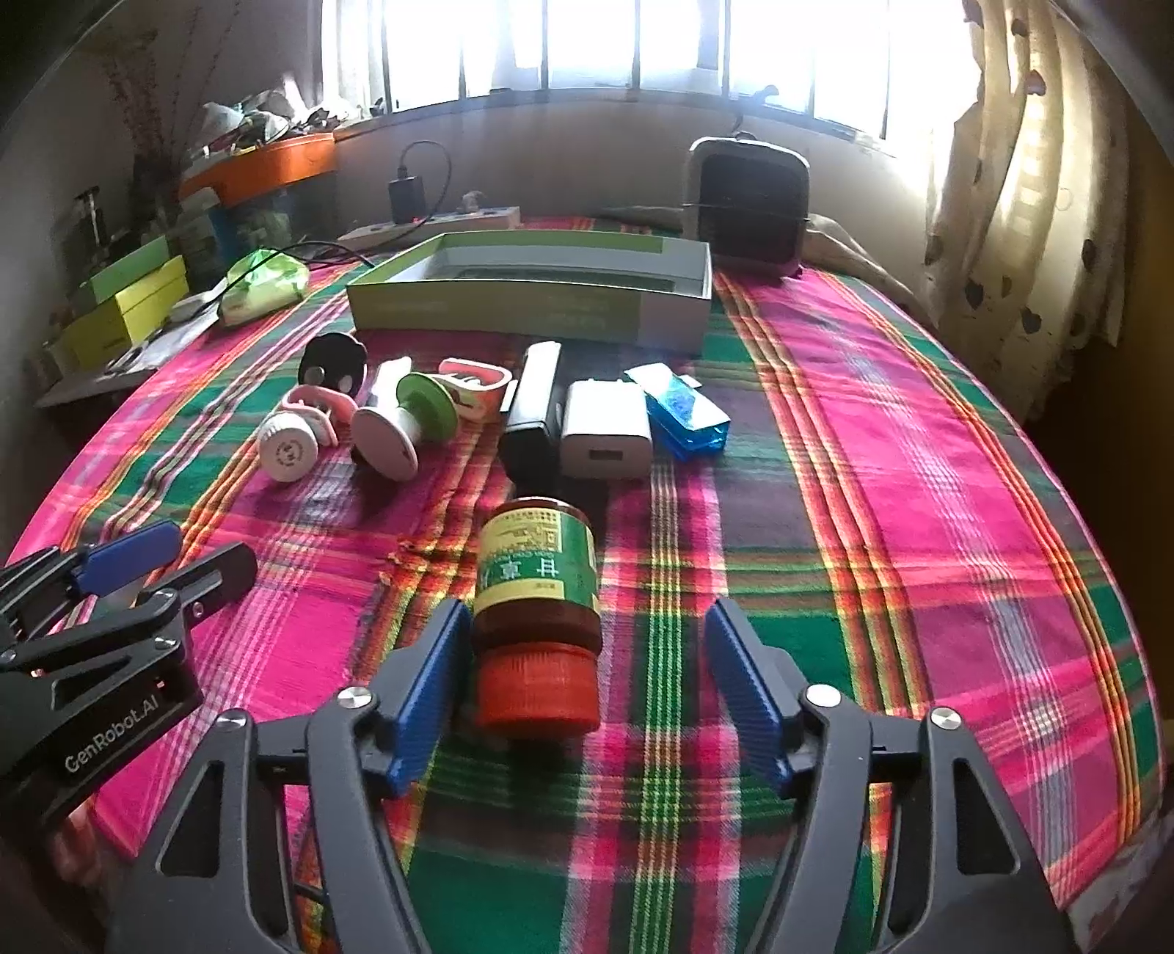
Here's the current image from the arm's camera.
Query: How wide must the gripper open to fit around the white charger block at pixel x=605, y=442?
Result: 0.031 m
